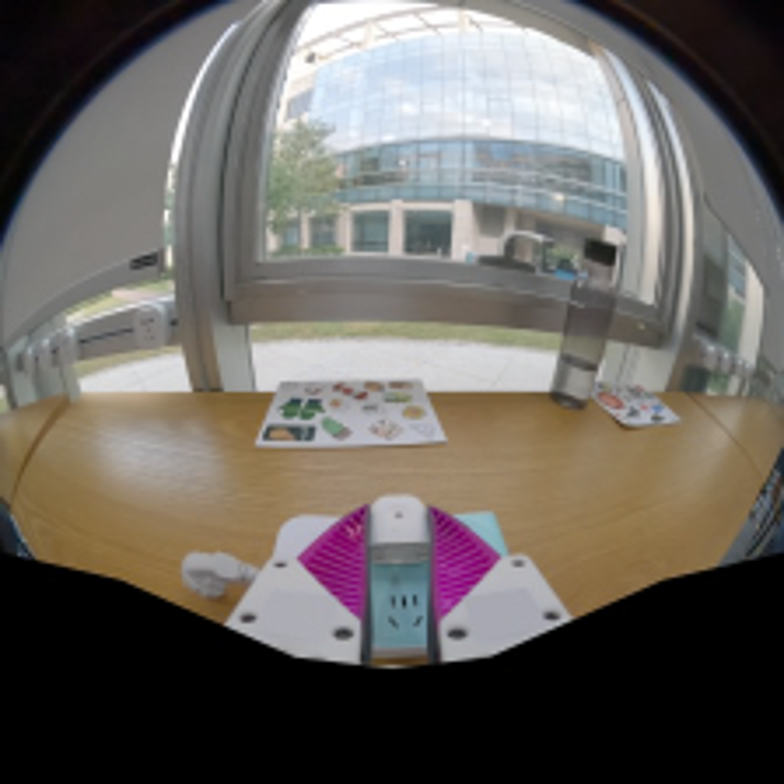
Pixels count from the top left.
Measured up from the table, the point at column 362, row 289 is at 132 mm.
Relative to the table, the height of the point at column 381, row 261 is 171 mm.
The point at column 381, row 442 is 0 mm above the table.
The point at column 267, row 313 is 98 mm above the table.
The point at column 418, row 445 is 0 mm above the table.
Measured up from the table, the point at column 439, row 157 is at 360 mm.
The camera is 206 mm above the table.
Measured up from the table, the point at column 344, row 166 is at 334 mm.
